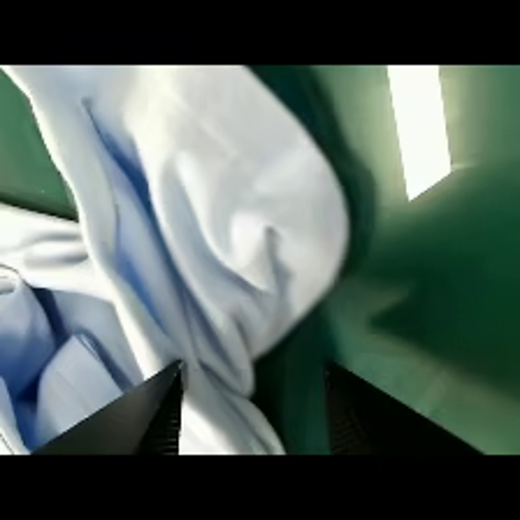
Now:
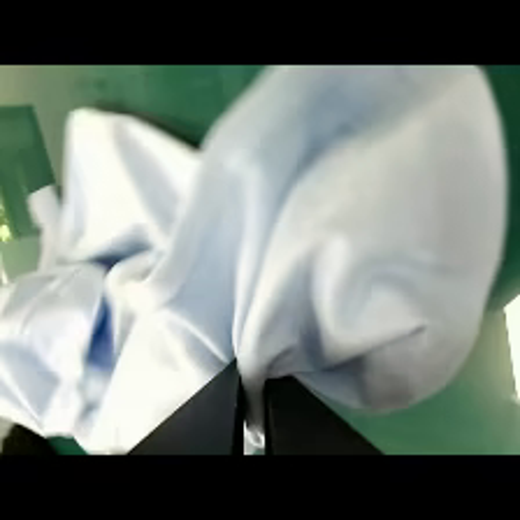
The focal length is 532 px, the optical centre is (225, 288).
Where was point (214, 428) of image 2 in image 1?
on the gripper
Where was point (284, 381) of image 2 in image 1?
on the gripper
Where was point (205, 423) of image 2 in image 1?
on the gripper
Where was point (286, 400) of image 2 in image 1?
on the gripper
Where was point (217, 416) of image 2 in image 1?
on the gripper
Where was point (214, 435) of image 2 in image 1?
on the gripper
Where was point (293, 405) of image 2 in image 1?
on the gripper
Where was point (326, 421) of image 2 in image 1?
on the gripper
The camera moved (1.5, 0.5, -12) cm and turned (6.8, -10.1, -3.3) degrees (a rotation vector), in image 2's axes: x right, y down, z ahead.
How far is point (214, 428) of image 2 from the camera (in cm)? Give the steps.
Same point in image 1: it moves with the camera, so can't triangulate
Depth ≈ 14.0 cm
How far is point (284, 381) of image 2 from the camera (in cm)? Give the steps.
Same point in image 1: it moves with the camera, so can't triangulate
Depth ≈ 17.1 cm
